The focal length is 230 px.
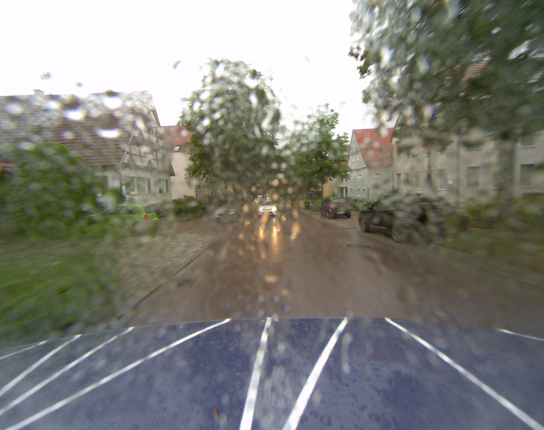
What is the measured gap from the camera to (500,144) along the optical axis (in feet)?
16.5

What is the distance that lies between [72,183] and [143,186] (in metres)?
9.70

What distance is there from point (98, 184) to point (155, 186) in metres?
9.21

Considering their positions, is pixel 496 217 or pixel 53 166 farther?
pixel 53 166

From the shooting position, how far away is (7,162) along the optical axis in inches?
339

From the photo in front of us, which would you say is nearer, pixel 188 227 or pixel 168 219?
pixel 188 227

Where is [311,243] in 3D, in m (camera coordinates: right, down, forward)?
(1.43, 1.03, 8.55)

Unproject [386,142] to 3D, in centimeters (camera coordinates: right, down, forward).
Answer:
(1547, -975, 3068)

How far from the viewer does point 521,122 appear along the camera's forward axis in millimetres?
4612

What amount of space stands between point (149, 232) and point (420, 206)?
12.8 meters

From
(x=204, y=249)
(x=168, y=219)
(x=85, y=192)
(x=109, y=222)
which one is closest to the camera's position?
(x=204, y=249)

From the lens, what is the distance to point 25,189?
865 cm

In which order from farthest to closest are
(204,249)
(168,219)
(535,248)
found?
(168,219), (204,249), (535,248)

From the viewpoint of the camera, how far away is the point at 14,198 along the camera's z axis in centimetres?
856

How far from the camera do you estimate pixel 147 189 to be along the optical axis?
18.9 metres

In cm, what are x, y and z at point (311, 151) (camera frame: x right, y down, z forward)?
(383, -621, 2198)

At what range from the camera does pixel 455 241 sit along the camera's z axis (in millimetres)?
5940

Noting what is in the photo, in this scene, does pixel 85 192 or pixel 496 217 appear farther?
pixel 85 192

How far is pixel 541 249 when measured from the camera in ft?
14.7

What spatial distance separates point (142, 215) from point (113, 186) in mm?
4840

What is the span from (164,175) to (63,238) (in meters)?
13.8

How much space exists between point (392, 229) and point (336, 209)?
343 inches

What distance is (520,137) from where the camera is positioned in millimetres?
4317
